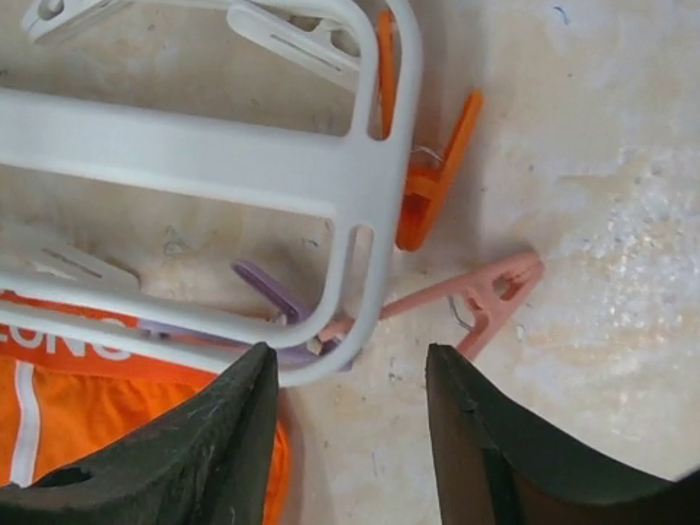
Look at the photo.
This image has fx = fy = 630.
Q1. Along the viewing direction, how far away is the point at (228, 450)? Give it in cm.
A1. 9.3

Q2. Guess how far the point at (52, 329) is from the lens. Give it in cm.
A2. 21.2

Q3. What distance separates the point at (616, 206) from the camera? Give it in cm.
A3. 20.9

Q4. depth from camera for the point at (199, 45)
Give it in cm.
A4. 23.1

Q5. Does the point at (5, 115) appear deeper in the image than the point at (419, 456)?
A5. no

Q6. How long would a straight line from the point at (5, 115) to the point at (616, 206) be? Give it in cm.
A6. 20.7

Q7. Along the viewing direction, how far away is the point at (635, 369)? Give it in cm.
A7. 22.0

Q8. So how far is the point at (52, 329) from the point at (199, 45)? Give it in cm.
A8. 11.3

